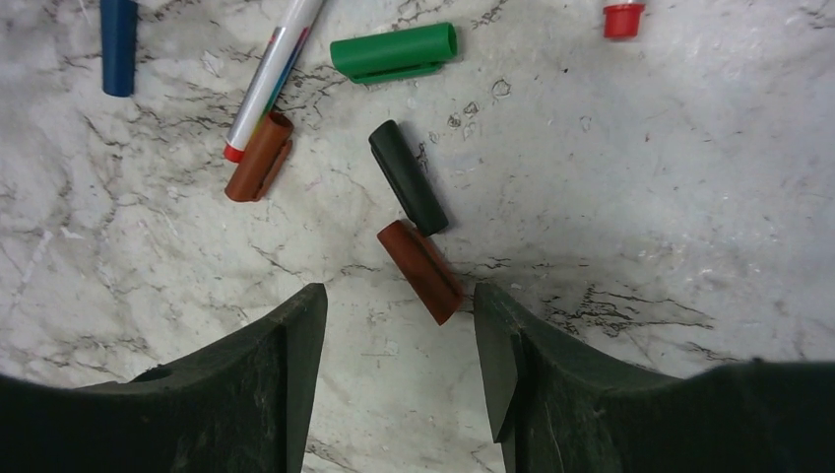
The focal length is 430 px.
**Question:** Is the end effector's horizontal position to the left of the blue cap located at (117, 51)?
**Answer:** no

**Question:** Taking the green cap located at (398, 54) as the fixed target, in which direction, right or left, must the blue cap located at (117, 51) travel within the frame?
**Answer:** right

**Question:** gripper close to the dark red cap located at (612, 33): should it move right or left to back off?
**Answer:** left

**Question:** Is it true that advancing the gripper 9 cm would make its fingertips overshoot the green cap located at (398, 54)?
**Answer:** yes

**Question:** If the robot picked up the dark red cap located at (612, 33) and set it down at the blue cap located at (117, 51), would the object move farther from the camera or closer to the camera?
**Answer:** farther

